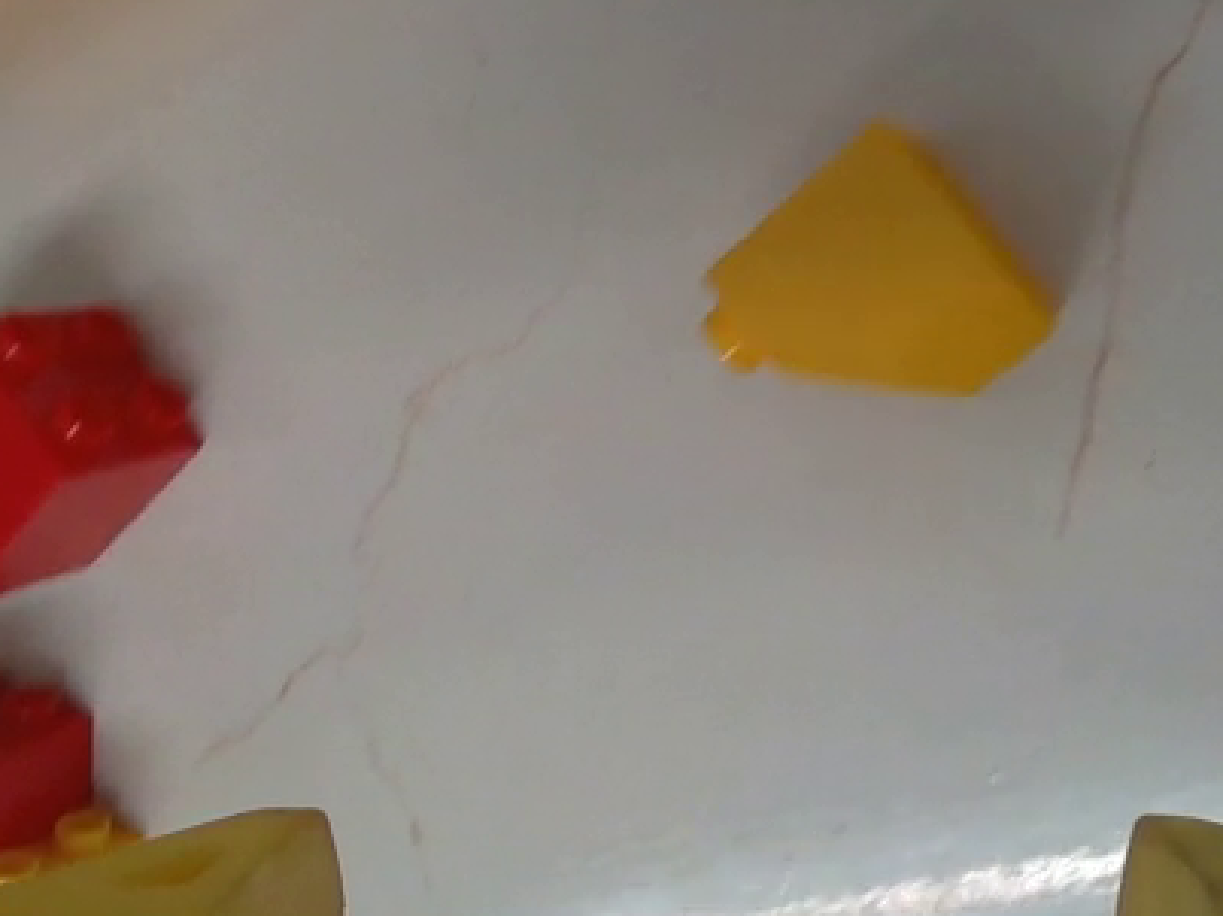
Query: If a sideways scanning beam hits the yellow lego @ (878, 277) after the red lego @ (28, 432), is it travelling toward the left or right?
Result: right
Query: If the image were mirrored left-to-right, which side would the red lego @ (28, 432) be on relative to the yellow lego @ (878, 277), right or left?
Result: right
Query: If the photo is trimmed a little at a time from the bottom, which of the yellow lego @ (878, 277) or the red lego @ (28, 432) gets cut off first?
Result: the red lego
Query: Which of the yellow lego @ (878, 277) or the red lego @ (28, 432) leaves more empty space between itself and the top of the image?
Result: the red lego
